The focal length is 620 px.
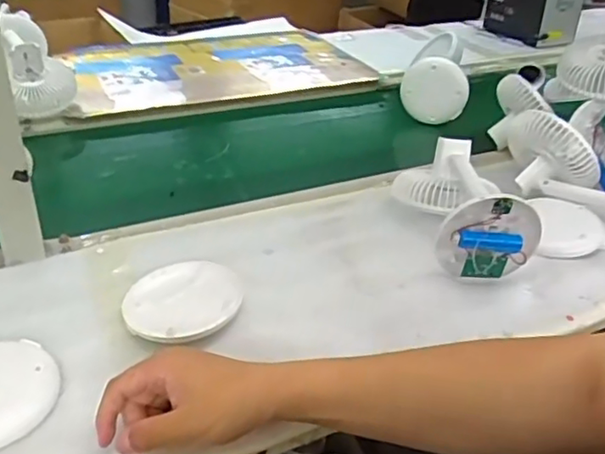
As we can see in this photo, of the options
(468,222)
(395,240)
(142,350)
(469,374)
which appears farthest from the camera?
(395,240)

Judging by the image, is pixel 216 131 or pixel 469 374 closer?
pixel 469 374

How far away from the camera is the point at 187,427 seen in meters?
0.456

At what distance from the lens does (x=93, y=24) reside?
163.0 cm

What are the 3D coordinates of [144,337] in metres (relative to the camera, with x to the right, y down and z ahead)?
(-0.139, 0.097, 0.553)

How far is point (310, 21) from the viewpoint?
2633mm

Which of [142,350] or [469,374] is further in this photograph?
[142,350]

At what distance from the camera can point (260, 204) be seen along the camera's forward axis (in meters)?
0.778

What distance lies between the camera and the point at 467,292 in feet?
2.133

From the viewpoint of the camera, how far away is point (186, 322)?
583 mm

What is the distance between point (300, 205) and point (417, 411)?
378mm

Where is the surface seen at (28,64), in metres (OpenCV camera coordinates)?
(-0.435, -0.259, 0.975)

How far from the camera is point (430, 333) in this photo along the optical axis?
0.599 m

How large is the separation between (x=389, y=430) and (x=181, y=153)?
57.0cm

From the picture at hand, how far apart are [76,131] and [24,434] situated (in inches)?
22.75

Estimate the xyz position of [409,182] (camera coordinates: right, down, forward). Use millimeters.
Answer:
(128, -54, 738)

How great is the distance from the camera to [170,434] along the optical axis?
1.487 ft

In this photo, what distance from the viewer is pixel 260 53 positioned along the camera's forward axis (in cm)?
129.5

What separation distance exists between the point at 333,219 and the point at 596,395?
1.266 feet

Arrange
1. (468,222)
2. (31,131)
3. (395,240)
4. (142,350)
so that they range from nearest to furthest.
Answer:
(142,350) → (468,222) → (395,240) → (31,131)

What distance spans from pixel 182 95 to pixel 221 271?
1.850ft

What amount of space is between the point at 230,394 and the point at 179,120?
0.630 metres

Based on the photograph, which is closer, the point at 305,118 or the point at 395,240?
the point at 395,240
